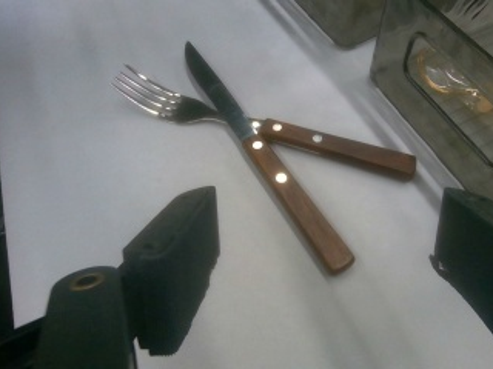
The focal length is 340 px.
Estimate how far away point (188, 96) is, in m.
0.24
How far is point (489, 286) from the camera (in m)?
0.08
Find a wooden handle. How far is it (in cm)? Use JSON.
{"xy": [327, 245], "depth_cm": 17.5}
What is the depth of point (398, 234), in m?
0.19
